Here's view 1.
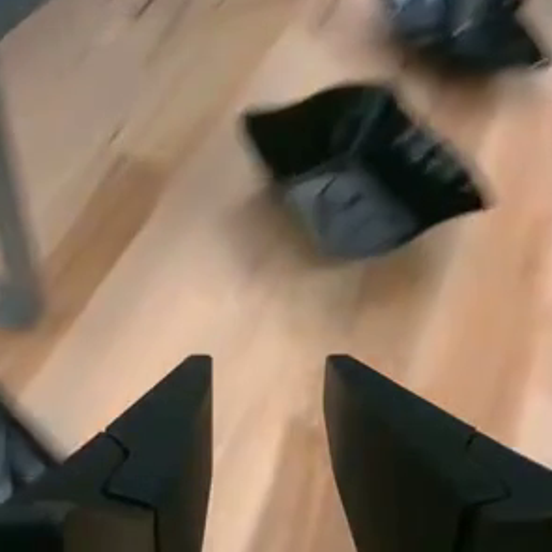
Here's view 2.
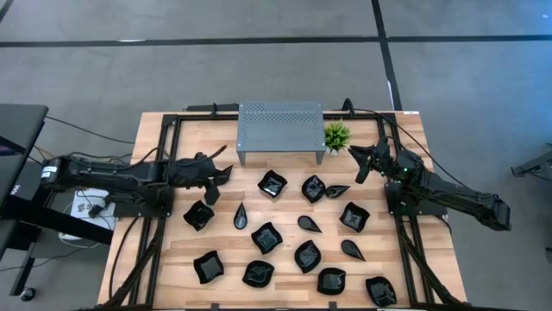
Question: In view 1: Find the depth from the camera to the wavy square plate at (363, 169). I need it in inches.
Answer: The range from the camera to the wavy square plate at (363, 169) is 11.6 in.

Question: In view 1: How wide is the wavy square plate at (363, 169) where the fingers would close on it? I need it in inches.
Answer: The span of the wavy square plate at (363, 169) from edge to edge is 2.9 in.

